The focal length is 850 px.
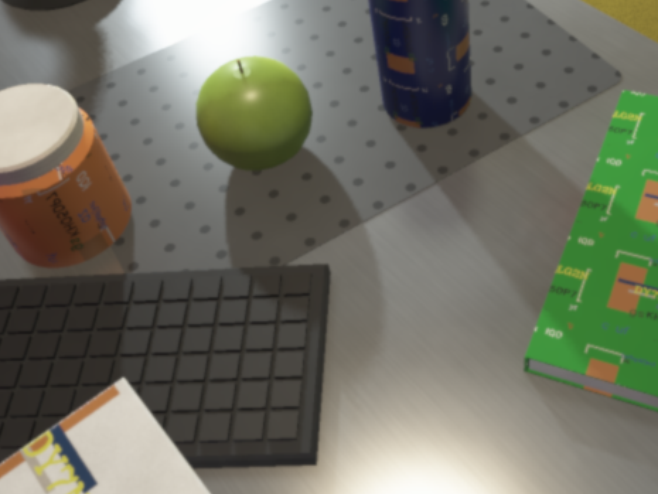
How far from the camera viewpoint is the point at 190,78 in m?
0.689

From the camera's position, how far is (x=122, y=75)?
2.310 feet

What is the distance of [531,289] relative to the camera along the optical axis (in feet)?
1.692

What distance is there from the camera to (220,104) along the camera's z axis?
562 millimetres

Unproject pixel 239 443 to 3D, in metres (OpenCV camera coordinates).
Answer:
(-0.048, 0.107, 0.468)

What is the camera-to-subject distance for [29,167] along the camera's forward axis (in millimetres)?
513

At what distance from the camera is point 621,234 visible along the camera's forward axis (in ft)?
1.673

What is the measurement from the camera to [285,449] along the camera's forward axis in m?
0.462

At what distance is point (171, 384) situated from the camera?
1.637ft

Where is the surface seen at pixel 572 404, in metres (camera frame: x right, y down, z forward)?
(0.135, 0.087, 0.465)

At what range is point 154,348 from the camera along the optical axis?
512 mm

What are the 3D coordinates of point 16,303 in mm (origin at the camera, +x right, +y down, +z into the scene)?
(-196, 36, 551)
